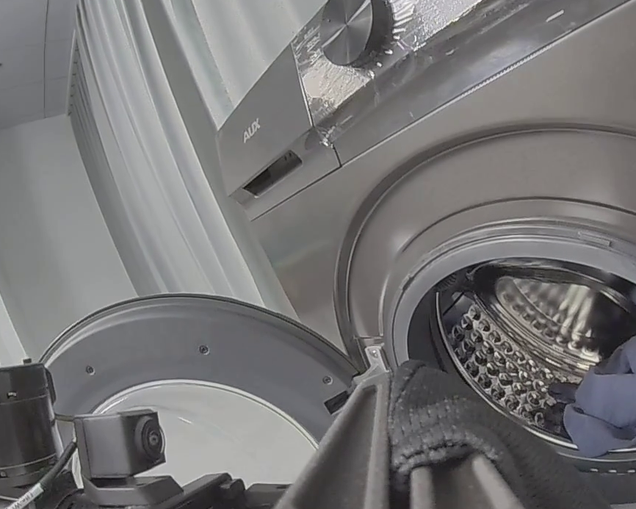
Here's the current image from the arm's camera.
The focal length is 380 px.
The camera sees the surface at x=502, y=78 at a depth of 18.1 centimeters.
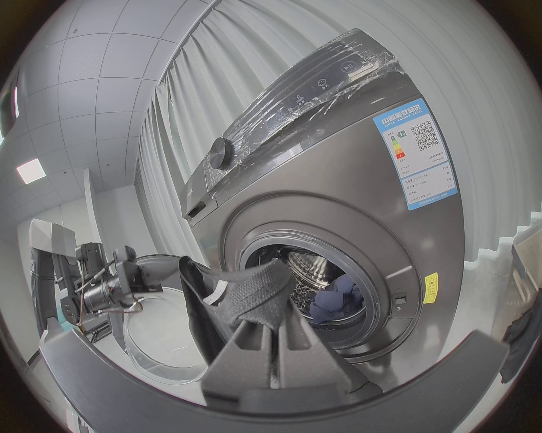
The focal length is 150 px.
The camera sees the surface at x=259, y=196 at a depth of 24.2 centimeters.
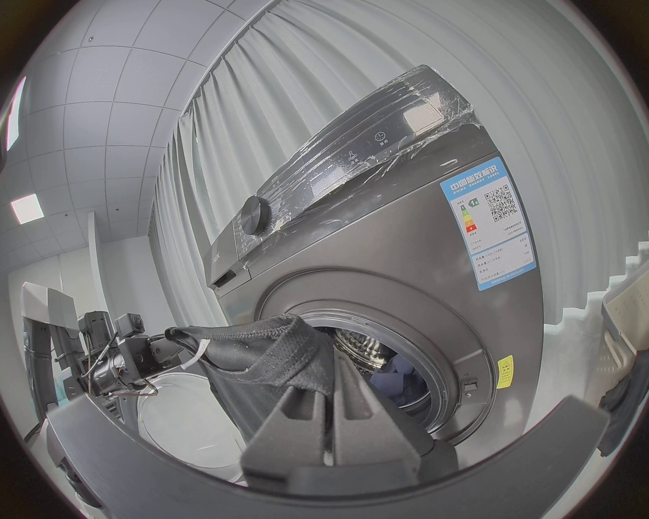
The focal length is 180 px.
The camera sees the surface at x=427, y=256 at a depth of 15.6 centimeters.
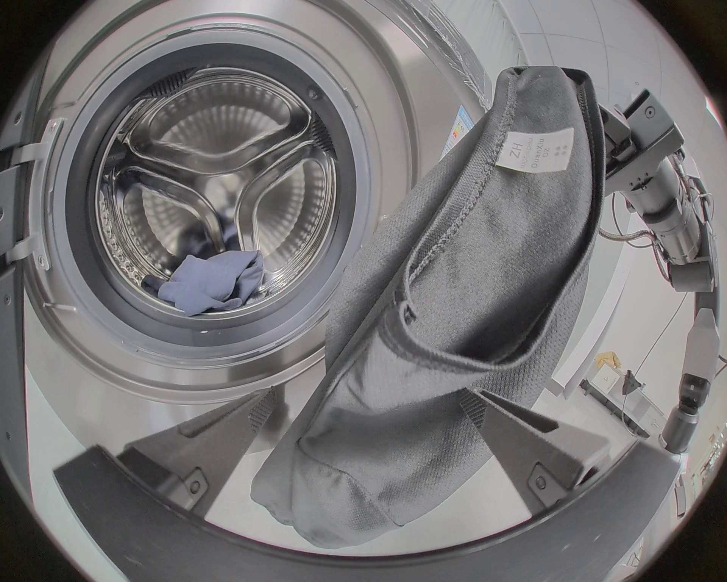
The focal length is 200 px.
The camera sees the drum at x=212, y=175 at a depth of 28.9 centimeters.
